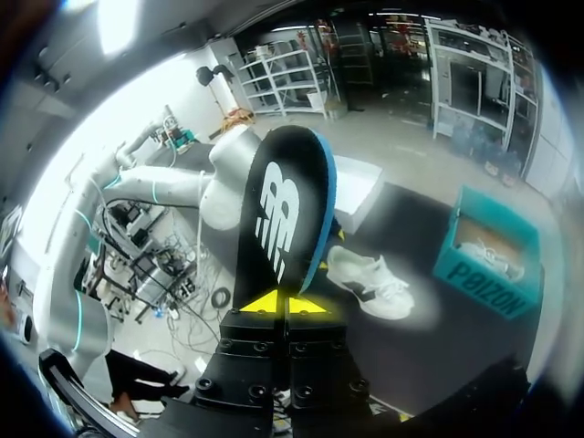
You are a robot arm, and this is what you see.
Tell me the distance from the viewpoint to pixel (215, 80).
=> 355.1 cm
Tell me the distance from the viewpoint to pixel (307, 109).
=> 332.0 cm
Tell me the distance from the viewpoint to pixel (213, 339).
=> 128.4 cm
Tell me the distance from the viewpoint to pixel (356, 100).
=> 348.8 cm
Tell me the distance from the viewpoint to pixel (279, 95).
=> 374.6 cm
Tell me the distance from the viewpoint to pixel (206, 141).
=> 428.5 cm
